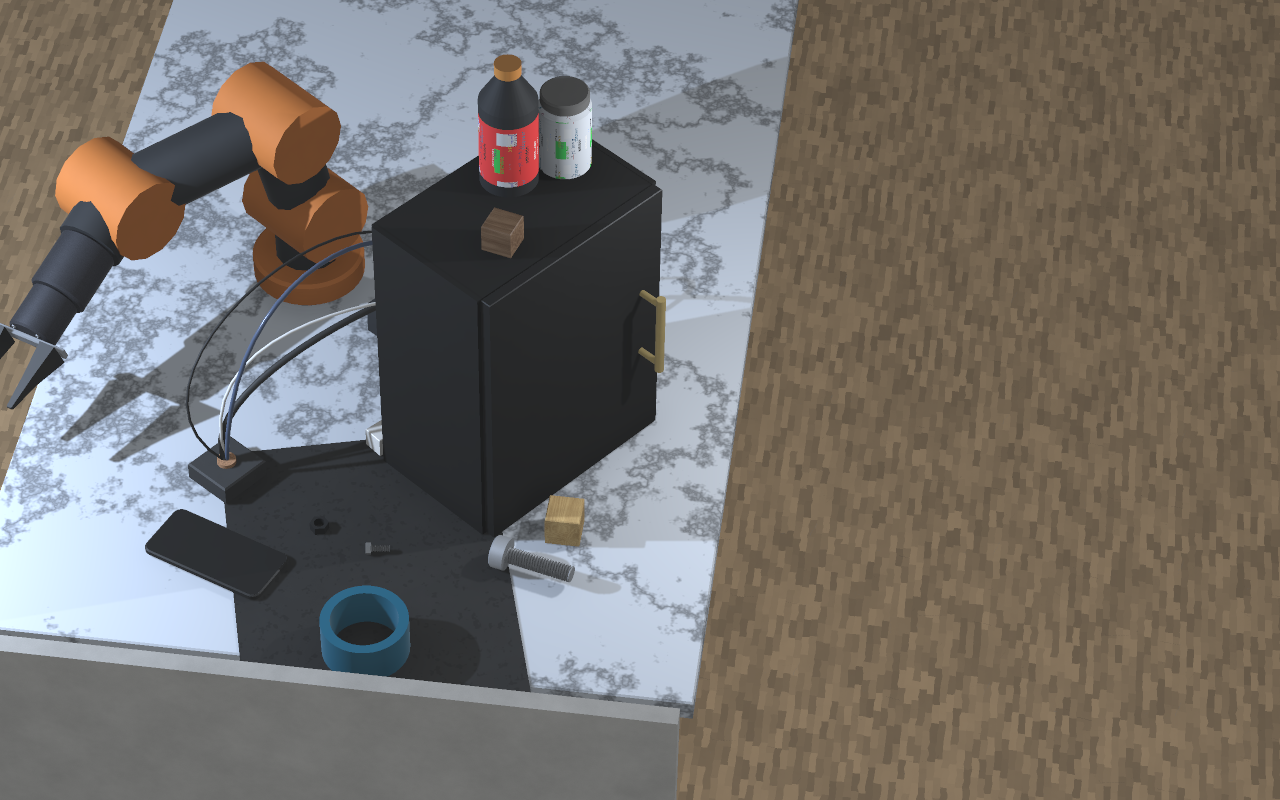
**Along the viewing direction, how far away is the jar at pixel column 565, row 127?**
374 cm

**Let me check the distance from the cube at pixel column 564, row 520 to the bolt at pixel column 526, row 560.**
7 cm

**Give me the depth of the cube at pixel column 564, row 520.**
389 cm

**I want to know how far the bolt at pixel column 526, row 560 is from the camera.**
387 cm

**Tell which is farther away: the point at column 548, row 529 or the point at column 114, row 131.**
The point at column 114, row 131

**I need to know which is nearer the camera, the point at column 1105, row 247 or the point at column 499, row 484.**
The point at column 499, row 484

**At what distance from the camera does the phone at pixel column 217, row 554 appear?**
389 cm

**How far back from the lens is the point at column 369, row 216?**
430 cm

